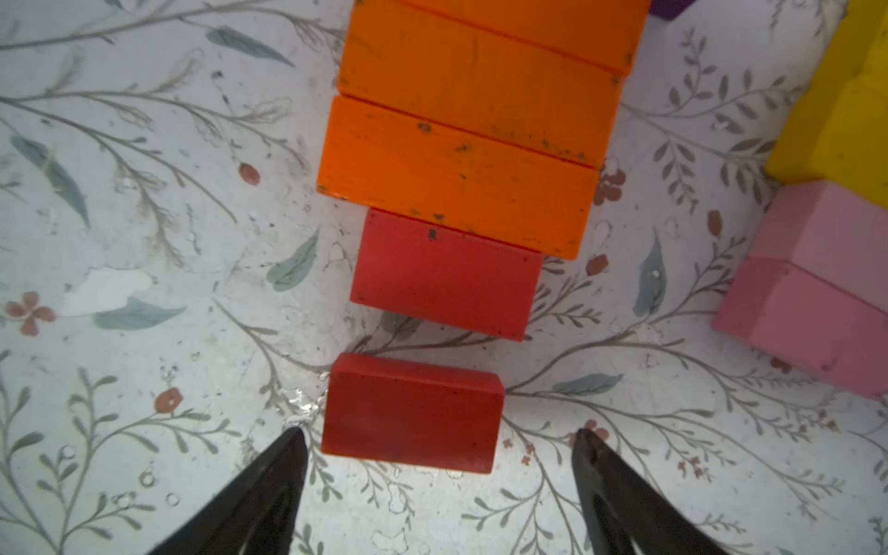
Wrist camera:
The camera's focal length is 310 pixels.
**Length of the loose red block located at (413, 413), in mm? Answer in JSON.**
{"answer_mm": 60}

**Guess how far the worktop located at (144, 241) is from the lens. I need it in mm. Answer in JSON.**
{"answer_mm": 111}

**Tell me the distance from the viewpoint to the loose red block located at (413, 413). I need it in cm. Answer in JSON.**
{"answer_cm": 10.7}

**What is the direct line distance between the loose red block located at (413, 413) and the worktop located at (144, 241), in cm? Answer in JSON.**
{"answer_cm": 11.1}

